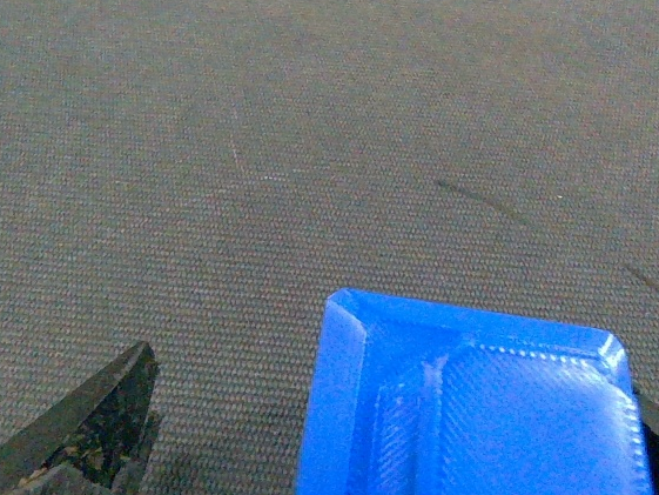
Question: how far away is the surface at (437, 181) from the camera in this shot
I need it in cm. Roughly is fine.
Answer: about 17 centimetres

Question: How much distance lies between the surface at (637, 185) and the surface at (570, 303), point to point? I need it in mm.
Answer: about 64 millimetres

